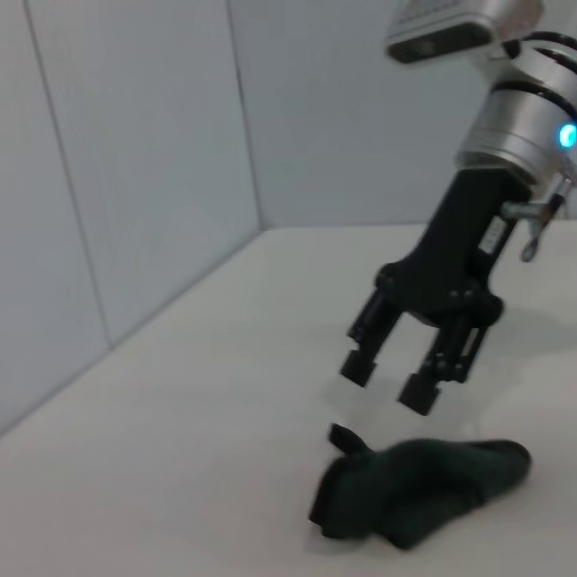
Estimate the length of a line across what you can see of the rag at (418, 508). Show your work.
Real size ≈ 5.9 cm
Opposite edges: (415, 546), (424, 439)
Size in pixels = √((424 - 415)² + (546 - 439)²) = 107 px
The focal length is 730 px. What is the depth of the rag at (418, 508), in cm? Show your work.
Distance from the camera = focal length · real size / size in pixels = 730 · 5.9 / 107 = 40.3 cm
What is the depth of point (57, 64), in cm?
64.3
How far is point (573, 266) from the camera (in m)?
0.75
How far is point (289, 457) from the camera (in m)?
0.51
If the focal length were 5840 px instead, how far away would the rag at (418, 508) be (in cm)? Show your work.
Distance from the camera = focal length · real size / size in pixels = 5840 · 5.9 / 107 = 322.0 cm
